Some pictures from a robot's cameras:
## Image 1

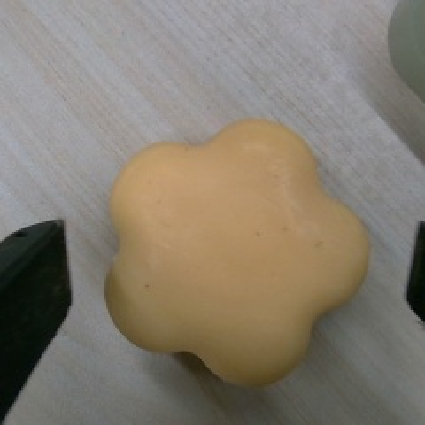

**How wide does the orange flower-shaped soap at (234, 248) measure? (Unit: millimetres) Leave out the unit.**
59

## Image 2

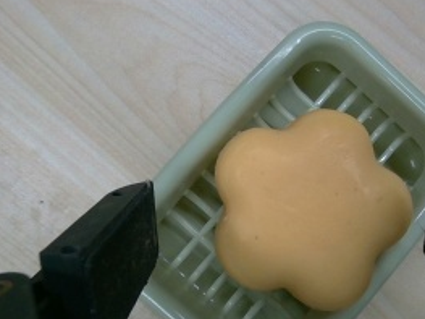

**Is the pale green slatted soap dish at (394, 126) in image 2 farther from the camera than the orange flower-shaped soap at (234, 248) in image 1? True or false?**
true

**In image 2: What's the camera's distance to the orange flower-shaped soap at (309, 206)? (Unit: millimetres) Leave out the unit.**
105

